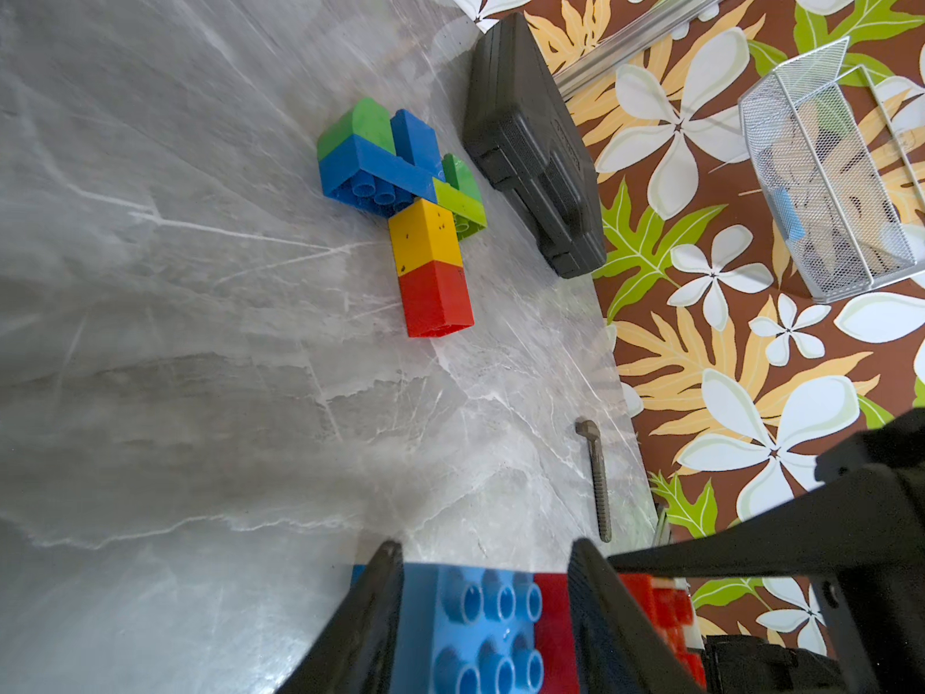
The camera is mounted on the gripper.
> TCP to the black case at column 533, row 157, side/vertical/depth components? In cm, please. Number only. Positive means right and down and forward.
4.7, -6.8, 34.6
